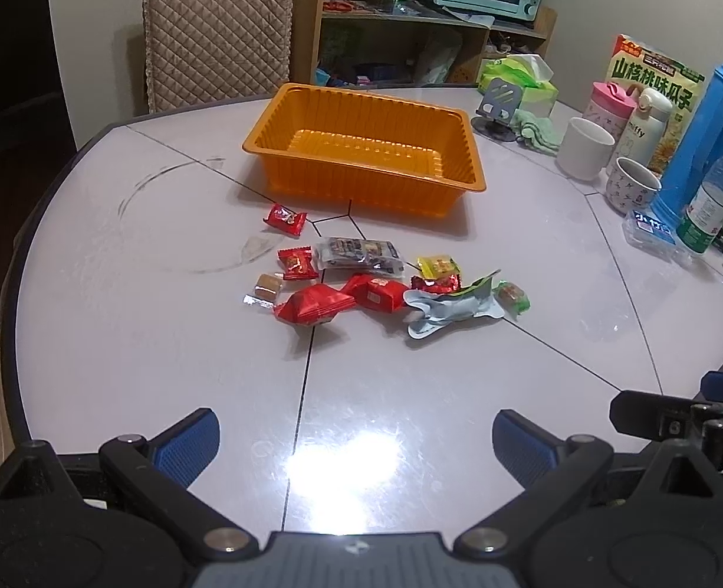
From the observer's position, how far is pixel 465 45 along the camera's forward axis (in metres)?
1.32

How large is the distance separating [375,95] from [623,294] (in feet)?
1.45

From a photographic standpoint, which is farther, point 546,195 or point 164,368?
point 546,195

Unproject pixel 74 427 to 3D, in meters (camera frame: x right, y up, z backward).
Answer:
(-0.238, -0.109, -0.296)

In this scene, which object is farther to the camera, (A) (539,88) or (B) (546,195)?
(A) (539,88)

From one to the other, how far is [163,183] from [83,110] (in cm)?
112.2

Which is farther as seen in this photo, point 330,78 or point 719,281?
point 330,78

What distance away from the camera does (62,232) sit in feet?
1.43

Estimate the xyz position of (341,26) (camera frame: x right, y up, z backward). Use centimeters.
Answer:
(-7.2, 98.2, -140.6)

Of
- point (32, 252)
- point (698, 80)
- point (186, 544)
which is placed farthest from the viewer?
point (698, 80)

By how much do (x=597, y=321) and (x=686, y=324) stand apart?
0.564 feet

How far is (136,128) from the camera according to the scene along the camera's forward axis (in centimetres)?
60.2

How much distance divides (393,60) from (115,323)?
5.097 ft

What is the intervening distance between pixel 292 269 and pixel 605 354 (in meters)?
0.34

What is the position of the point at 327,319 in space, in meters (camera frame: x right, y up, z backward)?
(-0.029, -0.022, -0.372)

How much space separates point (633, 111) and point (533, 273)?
0.43 m

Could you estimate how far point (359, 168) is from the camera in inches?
18.29

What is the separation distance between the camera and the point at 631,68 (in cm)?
66.2

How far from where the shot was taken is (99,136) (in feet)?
1.90

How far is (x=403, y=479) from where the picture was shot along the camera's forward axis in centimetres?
31.7

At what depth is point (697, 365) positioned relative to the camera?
43.5 cm

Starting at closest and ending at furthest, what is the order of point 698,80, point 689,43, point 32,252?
point 32,252 → point 698,80 → point 689,43

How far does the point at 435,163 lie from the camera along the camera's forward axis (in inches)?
24.18
